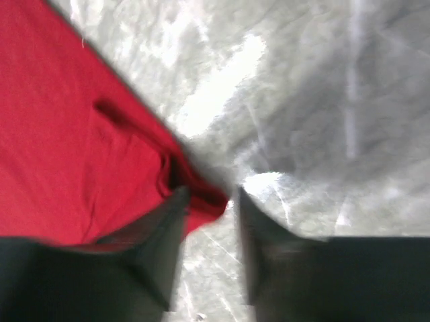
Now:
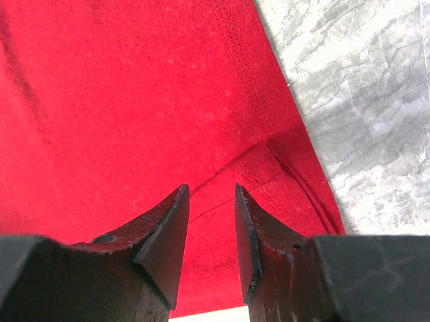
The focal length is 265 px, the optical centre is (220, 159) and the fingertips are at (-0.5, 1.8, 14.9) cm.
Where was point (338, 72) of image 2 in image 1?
[113, 16]
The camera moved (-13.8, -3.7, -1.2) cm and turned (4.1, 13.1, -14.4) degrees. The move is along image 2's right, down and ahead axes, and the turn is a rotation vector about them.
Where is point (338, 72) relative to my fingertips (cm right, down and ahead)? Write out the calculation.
Same point in image 1: (113, 16)
Lens distortion: small
With the camera's turn undone = (113, 16) rotated by (-4.1, -13.1, 14.4) degrees = (83, -6)
Shift in x = 83 - 338 = -255 px
Pixels from centre = 83 - 220 = -137 px
Depth = (focal length * move right - pixels from centre * move ahead) / shift = (265 * (-13.8) - (-137) * (-1.2)) / (-255) = (-3657 - 164.4) / (-255) = -3821.4 / (-255) = 15.0 cm
Right of the camera = (x - centre x) * depth / focal length = (338 - 220) * 15.0 / 265 = 6.7 cm
Down from the camera = (y - centre y) * depth / focal length = (72 - 159) * 15.0 / 265 = -4.9 cm
From the fingertips = (right, down, depth) - fingertips = (6.7, -4.9, 15.0) - (-0.5, 1.8, 14.9) = (7.2, -6.7, 0.1) cm
Would the fingertips close on that exact spot? no
